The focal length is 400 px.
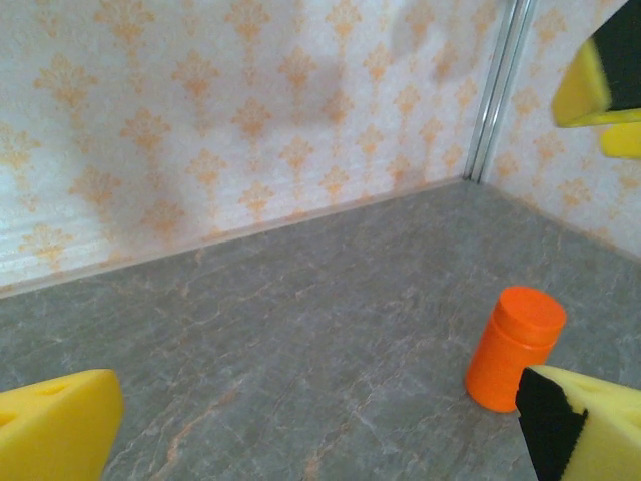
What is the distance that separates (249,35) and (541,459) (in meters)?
0.54

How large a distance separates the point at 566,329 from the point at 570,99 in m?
0.35

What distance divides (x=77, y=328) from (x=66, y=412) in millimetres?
410

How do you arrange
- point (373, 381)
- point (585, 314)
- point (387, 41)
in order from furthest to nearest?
point (387, 41)
point (585, 314)
point (373, 381)

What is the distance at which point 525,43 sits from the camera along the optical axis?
0.70 meters

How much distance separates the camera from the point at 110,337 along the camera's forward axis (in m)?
0.41

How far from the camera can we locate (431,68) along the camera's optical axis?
2.205ft

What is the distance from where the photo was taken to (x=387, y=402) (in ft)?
1.19

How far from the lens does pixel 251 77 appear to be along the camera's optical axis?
0.53 m

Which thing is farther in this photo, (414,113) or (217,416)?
(414,113)

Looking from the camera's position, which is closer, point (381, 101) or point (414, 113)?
point (381, 101)

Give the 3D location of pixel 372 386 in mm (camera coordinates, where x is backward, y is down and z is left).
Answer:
(-377, 139, -54)

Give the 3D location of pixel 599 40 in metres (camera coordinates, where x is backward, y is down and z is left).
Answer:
(-0.172, -0.088, -0.125)

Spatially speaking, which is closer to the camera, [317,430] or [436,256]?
[317,430]

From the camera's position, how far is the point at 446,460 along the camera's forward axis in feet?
1.05

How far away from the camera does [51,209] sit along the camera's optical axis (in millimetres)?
479

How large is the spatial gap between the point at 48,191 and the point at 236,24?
30.7 cm

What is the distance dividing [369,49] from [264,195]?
0.27m

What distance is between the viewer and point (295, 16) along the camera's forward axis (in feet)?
1.70

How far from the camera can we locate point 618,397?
0.07 metres

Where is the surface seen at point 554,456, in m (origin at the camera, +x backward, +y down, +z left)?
(-0.079, 0.043, -0.048)

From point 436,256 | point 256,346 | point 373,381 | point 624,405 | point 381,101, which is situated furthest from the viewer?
point 381,101

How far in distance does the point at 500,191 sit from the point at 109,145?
0.72 metres
